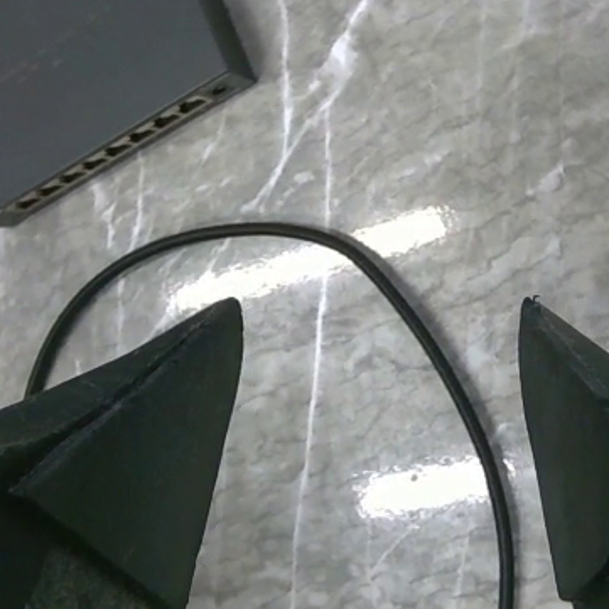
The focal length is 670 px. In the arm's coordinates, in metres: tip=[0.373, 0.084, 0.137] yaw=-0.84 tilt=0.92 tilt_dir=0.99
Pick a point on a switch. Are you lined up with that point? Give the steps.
Switch: at (76, 46)
Going straight down, the gripper lands at: (491, 285)
Error right in the image ≈ -0.181 m
Error up in the image ≈ 0.104 m
Image right, in the arm's axes = (cos(yaw), sin(yaw)) = (cos(-0.84), sin(-0.84)) = (0.667, -0.745)
Image up, in the arm's axes = (-sin(yaw), cos(yaw)) = (0.745, 0.667)
Move = error right × image right + error up × image up = -0.181 × (0.667, -0.745) + 0.104 × (0.745, 0.667) = (-0.043, 0.204) m
New position = tip + move = (0.373, 0.084) + (-0.043, 0.204) = (0.330, 0.288) m
Distance to move = √((-0.043)² + 0.204²) = 0.208 m
Lined up (within 0.02 m)? 0.208 ≥ 0.02, so no
